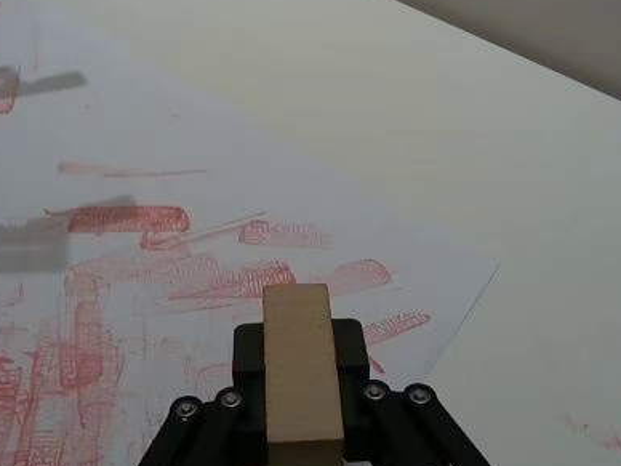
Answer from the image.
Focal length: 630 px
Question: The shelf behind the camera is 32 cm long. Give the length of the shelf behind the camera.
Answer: The shelf is 32 cm long.

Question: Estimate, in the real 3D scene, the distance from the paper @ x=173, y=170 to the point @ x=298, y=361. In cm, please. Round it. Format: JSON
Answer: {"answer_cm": 12}

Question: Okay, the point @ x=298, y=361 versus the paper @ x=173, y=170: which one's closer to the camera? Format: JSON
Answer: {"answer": "point @ x=298, y=361"}

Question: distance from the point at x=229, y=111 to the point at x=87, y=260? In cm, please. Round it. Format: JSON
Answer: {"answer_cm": 10}

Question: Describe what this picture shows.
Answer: A black gripper holds a tan block over a white sheet marked with red smudges and streaks, lying on a pale surface.

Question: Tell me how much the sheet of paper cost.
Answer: I can't tell what the paper cost from the photo.

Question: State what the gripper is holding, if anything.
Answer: It is holding a tan, rectangular block.

